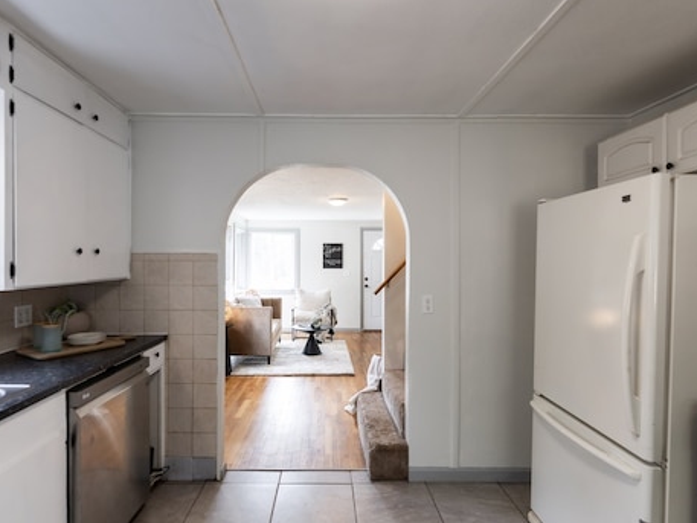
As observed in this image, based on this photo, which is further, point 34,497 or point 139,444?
point 139,444

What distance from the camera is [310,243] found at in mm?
8518

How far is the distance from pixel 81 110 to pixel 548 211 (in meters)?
2.34

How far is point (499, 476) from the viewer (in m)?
2.66

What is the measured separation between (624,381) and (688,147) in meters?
1.04

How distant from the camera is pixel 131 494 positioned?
2.05 meters

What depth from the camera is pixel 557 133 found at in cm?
267

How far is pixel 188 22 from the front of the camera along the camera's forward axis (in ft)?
5.10

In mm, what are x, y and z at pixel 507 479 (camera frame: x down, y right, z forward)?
(1334, 961, 2661)

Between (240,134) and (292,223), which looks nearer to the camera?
(240,134)

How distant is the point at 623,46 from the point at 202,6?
1.66 meters

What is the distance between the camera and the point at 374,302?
27.9 ft

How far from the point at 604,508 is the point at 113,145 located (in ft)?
9.44

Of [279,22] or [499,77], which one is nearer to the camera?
[279,22]

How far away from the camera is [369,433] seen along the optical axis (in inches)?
108

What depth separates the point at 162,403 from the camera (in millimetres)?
2470

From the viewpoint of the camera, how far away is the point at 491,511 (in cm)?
235

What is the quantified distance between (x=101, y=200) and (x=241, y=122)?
0.91 metres

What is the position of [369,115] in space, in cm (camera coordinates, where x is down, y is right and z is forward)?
(-88, 12, 256)

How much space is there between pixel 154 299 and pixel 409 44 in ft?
6.48

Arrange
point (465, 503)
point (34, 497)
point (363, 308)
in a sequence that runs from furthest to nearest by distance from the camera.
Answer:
point (363, 308) → point (465, 503) → point (34, 497)

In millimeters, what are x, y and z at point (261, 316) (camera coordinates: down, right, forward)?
(698, -1118, 5366)

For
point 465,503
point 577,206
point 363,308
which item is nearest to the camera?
point 577,206
